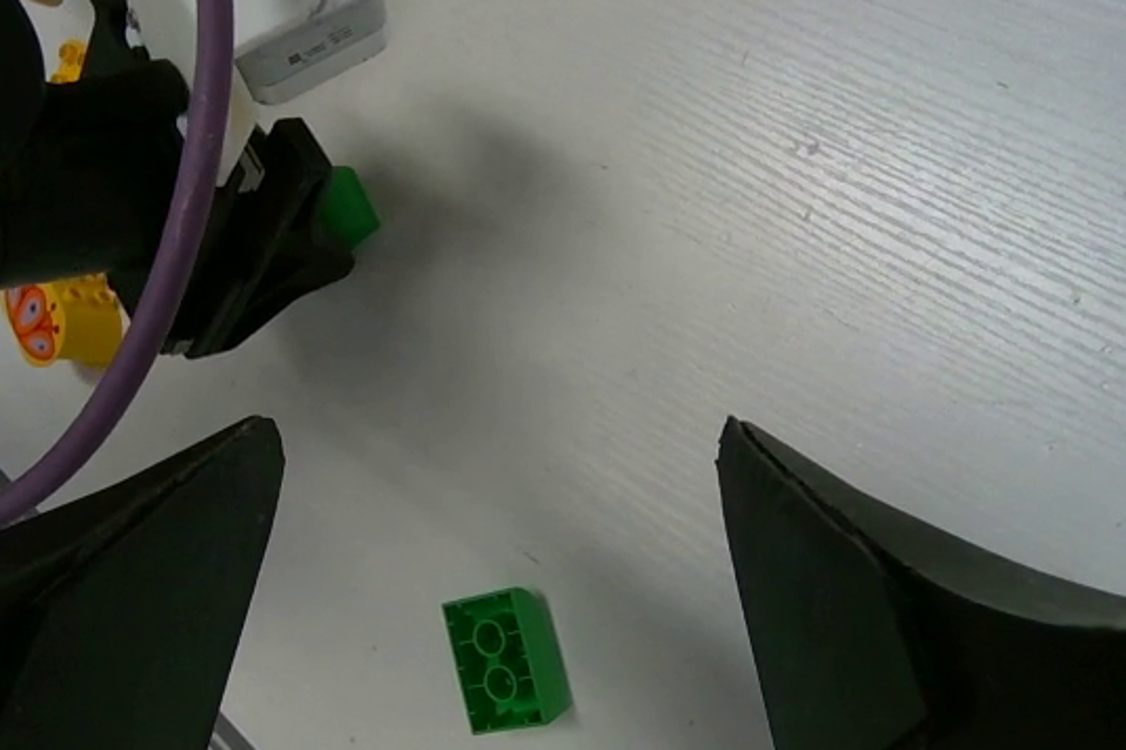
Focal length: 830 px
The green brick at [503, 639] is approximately 3.7 centimeters in width.
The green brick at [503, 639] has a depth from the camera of 29.2 centimeters.
